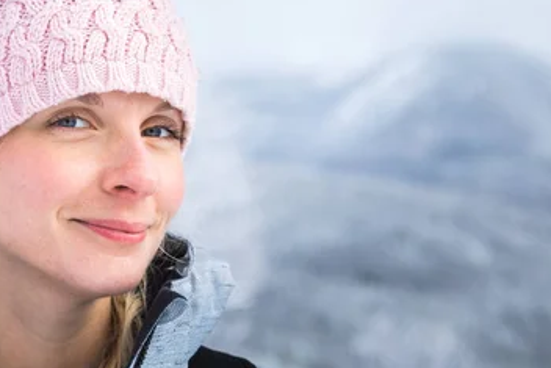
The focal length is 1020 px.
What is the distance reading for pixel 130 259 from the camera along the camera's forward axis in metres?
1.15

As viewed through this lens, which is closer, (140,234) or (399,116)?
(140,234)

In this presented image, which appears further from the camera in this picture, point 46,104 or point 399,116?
point 399,116

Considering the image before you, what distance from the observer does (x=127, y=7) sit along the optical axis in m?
1.20

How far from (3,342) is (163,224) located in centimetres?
25

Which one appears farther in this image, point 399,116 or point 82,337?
point 399,116

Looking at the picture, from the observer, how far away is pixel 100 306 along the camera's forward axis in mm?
1312

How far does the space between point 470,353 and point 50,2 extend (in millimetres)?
2811

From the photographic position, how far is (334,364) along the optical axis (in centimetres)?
364

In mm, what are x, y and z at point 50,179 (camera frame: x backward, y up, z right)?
(-1131, 5, -249)

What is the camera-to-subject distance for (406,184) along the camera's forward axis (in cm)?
395

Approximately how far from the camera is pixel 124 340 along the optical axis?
51.2 inches

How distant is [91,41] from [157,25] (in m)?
0.10

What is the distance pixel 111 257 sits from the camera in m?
1.15

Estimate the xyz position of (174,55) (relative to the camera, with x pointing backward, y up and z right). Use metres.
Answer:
(-1.23, 0.16, -0.12)

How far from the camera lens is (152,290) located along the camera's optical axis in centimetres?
135

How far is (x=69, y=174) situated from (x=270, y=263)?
257 centimetres

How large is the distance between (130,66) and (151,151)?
0.10 m

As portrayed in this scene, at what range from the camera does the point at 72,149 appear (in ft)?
3.75

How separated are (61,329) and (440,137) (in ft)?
9.56

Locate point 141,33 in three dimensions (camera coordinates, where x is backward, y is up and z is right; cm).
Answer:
(-120, 18, -16)
